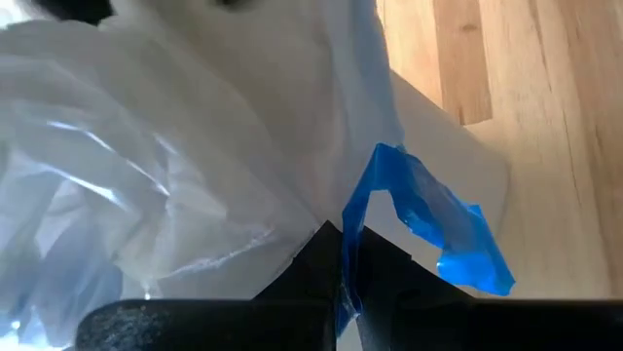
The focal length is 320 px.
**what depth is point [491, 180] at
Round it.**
From the viewpoint of this photo, point [491, 180] is 11 inches away.

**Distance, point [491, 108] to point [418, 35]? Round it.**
Measured in 3D, the distance from point [491, 108] to point [418, 35] is 5 inches.

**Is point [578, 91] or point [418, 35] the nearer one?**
The nearer to the camera, of point [578, 91] and point [418, 35], is point [578, 91].

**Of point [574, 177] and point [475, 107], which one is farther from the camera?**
From the camera's viewpoint, the farther of point [475, 107] and point [574, 177] is point [475, 107].

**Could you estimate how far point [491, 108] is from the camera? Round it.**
Relative to the camera, point [491, 108] sits at a depth of 11 inches.

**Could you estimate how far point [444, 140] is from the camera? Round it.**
Along the camera's viewing axis, point [444, 140] is 11 inches out.

